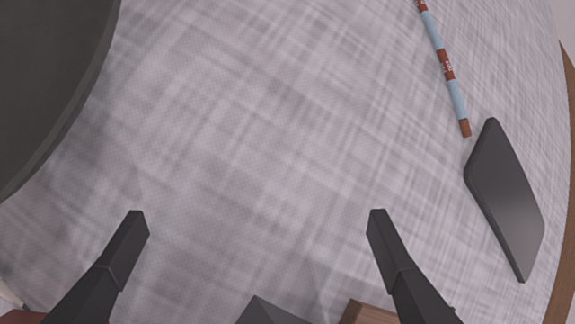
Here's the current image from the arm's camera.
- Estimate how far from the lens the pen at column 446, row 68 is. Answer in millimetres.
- approx. 188 mm
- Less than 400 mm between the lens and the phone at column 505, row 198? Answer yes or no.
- yes
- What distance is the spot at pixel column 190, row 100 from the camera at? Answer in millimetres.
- approx. 132 mm
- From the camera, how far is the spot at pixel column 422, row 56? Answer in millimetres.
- approx. 188 mm
